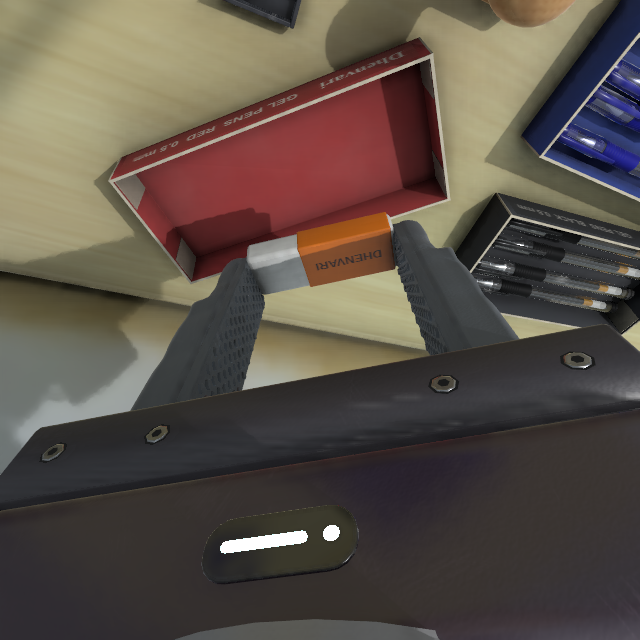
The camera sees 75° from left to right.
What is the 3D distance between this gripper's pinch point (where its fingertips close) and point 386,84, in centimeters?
10.6

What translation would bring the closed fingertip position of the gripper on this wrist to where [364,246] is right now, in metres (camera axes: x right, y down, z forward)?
(0.016, -0.006, -0.013)

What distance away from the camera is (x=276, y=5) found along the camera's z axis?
186mm

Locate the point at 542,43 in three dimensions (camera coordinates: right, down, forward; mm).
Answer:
(110, -137, 207)

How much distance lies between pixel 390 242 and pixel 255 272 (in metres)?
0.058

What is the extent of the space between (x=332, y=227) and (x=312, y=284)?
27 mm

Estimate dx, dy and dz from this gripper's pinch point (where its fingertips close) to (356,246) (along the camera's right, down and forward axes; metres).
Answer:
(0.013, -0.006, -0.013)

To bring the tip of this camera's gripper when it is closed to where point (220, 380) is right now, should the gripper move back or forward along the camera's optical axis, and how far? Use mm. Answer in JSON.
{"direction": "back", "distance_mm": 63}

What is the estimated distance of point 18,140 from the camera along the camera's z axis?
223mm

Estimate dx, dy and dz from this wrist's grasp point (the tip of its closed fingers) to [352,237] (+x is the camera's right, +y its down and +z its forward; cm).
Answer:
(1.1, -0.9, -1.7)

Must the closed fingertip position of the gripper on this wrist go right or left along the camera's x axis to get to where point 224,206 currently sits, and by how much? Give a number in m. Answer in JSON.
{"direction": "left", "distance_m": 0.061}

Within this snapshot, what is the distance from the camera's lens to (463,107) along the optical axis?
227 mm

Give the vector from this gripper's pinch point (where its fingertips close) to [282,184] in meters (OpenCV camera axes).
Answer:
(-0.025, -0.057, 0.067)

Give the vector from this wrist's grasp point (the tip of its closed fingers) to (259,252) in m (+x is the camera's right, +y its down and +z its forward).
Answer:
(-0.028, -0.004, -0.009)

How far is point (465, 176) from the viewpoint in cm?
25.8

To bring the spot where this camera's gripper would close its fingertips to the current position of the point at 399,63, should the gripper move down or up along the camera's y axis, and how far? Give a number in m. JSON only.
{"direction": "up", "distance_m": 0.092}

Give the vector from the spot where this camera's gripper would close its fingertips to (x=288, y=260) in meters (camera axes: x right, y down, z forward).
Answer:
(-0.015, -0.001, -0.010)

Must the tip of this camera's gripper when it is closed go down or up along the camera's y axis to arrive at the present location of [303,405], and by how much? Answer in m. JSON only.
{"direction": "down", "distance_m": 0.039}

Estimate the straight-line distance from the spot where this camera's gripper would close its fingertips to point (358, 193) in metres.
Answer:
0.095

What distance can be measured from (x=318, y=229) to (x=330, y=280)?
0.023 meters
